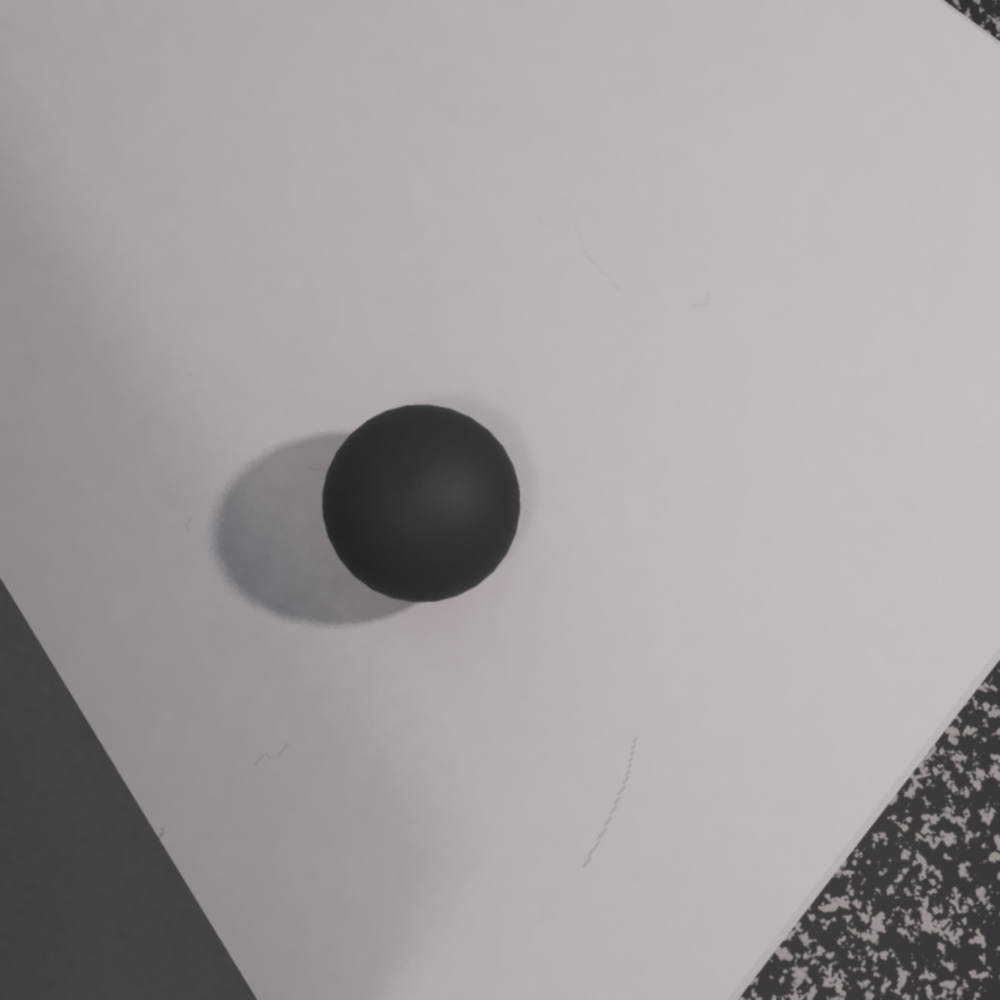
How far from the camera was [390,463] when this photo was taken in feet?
1.034

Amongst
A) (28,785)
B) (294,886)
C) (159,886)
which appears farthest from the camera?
(294,886)

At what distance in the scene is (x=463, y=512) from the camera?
1.033 ft

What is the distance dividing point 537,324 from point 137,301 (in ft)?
0.287

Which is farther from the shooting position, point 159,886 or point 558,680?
point 558,680

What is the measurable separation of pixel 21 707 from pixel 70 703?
4.4 centimetres

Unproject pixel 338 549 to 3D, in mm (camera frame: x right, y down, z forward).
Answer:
(-32, 10, 325)

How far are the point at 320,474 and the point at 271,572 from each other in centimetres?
2.3

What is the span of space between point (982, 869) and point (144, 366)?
76.9 cm

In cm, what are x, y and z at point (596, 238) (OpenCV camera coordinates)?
(2.1, -5.8, 36.5)

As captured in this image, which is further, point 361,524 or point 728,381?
point 728,381

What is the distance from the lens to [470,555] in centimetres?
31.9

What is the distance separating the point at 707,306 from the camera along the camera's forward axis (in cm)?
36.2

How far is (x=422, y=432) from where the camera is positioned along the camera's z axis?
31.8cm

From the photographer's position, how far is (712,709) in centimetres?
34.5

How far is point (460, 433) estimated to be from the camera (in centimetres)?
32.1

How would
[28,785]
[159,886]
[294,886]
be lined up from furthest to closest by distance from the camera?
[294,886], [159,886], [28,785]

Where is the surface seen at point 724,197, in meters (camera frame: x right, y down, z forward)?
(0.050, -0.067, 0.366)

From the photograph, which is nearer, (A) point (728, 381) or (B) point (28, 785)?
(B) point (28, 785)

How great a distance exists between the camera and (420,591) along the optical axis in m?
0.323

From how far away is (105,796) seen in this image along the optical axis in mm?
316

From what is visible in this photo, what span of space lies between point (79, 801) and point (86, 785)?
0.044ft
